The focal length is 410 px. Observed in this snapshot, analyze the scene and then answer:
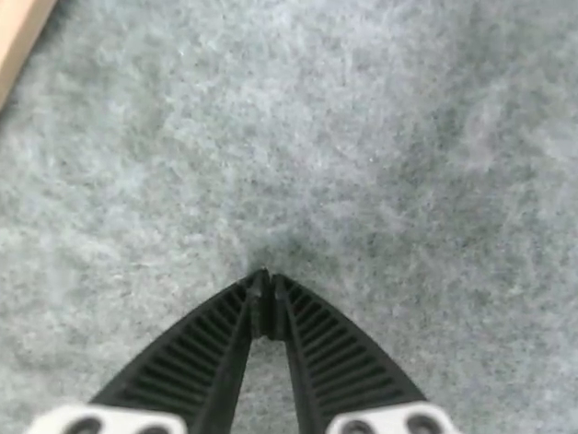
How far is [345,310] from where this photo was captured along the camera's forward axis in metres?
0.124

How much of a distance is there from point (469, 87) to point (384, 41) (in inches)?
1.12

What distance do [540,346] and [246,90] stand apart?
12.0cm

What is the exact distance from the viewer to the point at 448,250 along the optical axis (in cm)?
12.4

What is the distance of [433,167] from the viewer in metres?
0.122

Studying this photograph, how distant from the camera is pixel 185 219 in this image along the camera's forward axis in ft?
0.384

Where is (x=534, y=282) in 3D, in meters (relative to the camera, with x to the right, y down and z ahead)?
(0.076, 0.020, 0.128)

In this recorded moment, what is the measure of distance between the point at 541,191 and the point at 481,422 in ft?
0.248

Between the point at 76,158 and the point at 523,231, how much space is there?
0.131 m

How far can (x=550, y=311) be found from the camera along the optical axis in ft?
0.425

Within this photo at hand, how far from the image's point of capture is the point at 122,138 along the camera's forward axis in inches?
4.48

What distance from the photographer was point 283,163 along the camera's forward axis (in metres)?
0.118

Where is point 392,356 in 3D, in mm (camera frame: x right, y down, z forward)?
(32, 43, 127)

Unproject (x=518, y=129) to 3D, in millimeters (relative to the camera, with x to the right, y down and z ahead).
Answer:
(68, -26, 122)

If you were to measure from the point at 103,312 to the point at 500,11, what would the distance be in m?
0.142

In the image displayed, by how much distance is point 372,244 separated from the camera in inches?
4.82

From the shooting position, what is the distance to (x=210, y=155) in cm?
11.6

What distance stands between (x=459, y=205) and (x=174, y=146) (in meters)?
0.084
